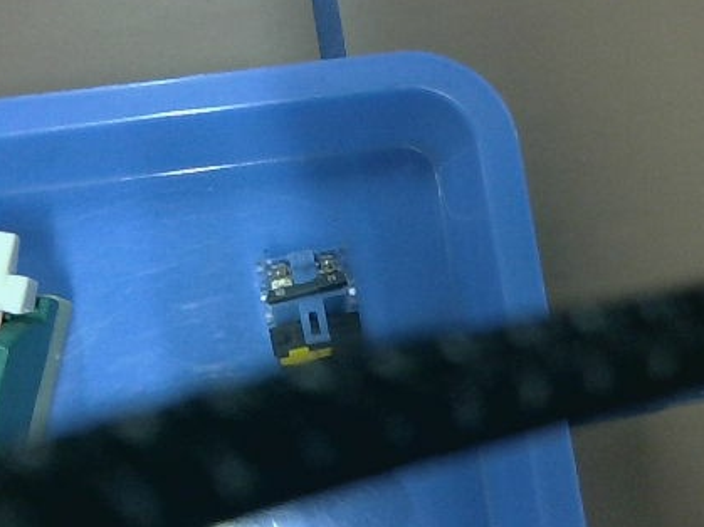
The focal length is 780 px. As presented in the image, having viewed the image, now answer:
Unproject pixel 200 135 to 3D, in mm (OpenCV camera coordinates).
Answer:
(-53, -45, 274)

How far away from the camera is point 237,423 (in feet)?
0.53

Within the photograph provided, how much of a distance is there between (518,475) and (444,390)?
96 mm

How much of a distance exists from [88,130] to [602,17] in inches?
7.85

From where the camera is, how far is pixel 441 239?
11.39 inches

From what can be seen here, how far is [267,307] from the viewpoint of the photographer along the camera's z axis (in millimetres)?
250

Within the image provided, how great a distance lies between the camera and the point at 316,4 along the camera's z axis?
304 mm

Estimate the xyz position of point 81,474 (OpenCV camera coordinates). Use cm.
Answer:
(-5.2, 4.1, 14.6)

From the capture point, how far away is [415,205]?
291mm

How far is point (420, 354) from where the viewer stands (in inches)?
7.39

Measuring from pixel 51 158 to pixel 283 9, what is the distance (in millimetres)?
105

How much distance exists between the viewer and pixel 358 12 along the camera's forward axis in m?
0.30

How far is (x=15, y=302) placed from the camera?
0.24m

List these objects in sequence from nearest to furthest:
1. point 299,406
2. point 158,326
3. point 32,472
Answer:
1. point 32,472
2. point 299,406
3. point 158,326

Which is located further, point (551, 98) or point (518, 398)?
point (551, 98)

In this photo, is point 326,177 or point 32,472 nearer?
point 32,472

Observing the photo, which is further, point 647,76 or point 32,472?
point 647,76

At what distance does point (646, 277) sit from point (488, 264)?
70 millimetres

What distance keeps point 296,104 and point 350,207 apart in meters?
0.04

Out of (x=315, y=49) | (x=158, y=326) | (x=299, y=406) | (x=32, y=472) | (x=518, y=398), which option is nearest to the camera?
(x=32, y=472)

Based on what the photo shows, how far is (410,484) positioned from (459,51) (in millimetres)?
164

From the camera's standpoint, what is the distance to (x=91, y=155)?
10.80 inches

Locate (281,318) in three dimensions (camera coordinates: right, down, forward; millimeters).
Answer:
(-23, 18, 249)
